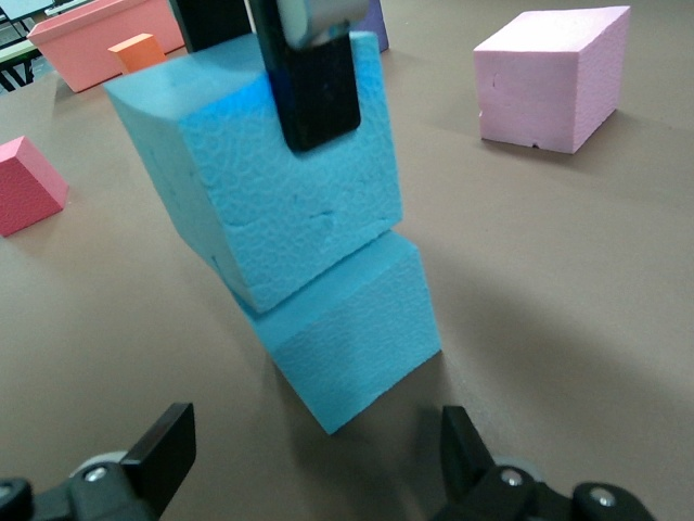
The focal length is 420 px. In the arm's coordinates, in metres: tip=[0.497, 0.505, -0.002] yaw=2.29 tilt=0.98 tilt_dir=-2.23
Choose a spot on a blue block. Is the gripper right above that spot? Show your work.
Blue block: at (348, 337)
Where the gripper would land: (322, 415)
Offset right in the image ≈ 0.020 m
Offset up in the image ≈ 0.009 m
Image right, in the arm's axes = (cos(yaw), sin(yaw)) = (cos(2.29), sin(2.29)) = (-0.659, 0.752)
Image up, in the arm's axes = (-sin(yaw), cos(yaw)) = (-0.752, -0.659)
Move = offset right × image right + offset up × image up = 0.020 × (-0.659, 0.752) + 0.009 × (-0.752, -0.659) = (-0.020, 0.009) m
New position = tip + move = (0.497, 0.505) + (-0.020, 0.009) = (0.477, 0.514) m
Length of the move = √((-0.020)² + 0.009²) = 0.022 m
Lined up (within 0.02 m)? 0.022 ≥ 0.02, so no
